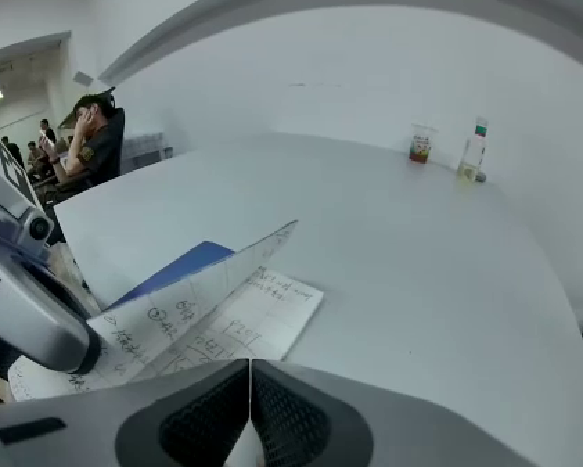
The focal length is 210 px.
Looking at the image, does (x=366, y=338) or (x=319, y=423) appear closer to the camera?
(x=319, y=423)

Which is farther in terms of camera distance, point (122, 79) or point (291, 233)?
point (122, 79)

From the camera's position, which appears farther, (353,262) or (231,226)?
(231,226)

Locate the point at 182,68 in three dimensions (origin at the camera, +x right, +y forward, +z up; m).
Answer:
(-0.644, 1.071, 1.094)

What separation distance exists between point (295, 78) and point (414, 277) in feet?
3.190

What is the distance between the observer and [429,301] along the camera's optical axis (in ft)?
0.585

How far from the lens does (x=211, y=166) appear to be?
0.491 meters

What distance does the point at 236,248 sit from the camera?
22.4 centimetres

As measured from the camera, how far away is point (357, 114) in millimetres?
803

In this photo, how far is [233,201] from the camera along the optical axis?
0.325 meters

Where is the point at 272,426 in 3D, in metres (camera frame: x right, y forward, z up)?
(-0.005, 0.068, -0.081)

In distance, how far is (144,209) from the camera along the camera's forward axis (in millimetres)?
297

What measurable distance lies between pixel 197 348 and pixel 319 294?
0.106 meters

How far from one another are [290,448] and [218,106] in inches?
55.15

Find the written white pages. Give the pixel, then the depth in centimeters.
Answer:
[215,308], 15.3 centimeters

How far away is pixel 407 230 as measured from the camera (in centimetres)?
28.2

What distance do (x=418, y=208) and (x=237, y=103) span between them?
1075 mm

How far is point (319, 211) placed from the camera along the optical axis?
309mm
